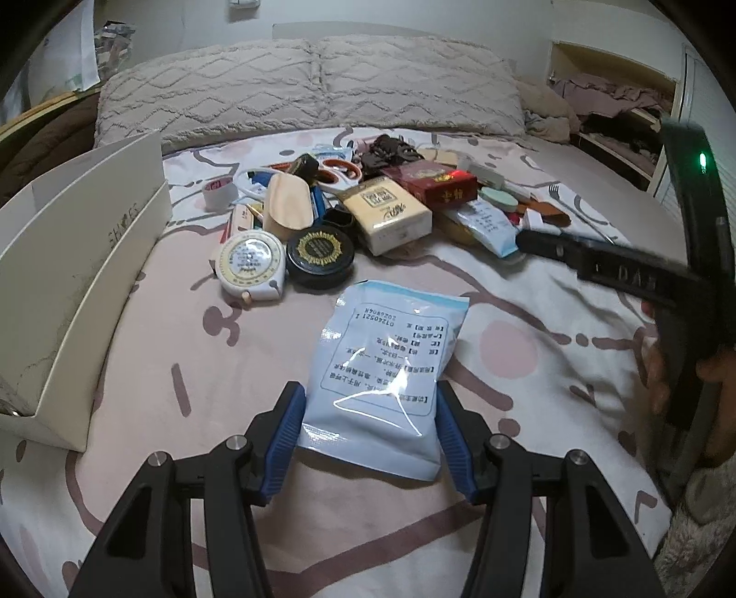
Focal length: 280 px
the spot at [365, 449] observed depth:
10.7 cm
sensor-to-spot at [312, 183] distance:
26.9 cm
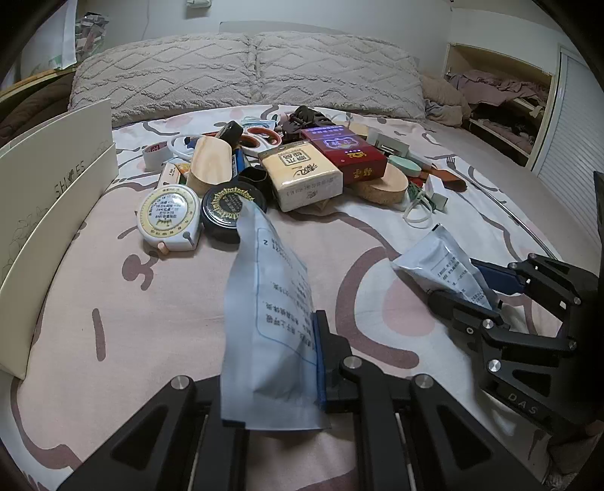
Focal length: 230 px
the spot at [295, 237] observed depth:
16.8 cm
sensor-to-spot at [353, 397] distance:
7.0 cm
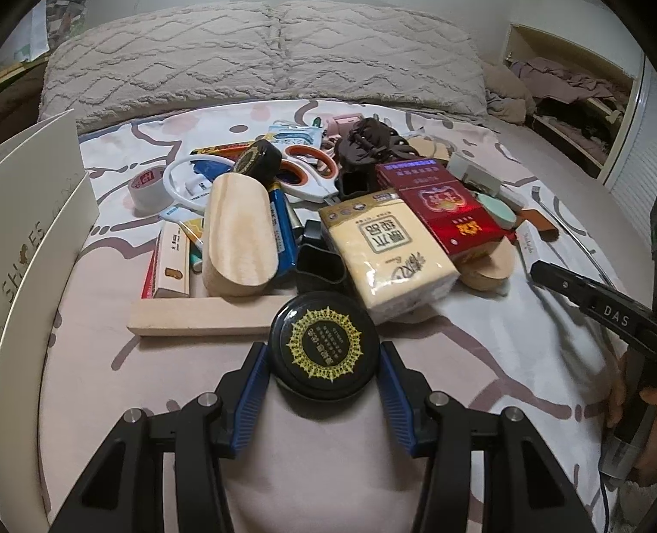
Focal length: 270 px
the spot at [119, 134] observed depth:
27.7 cm
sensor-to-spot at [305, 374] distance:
9.8 cm
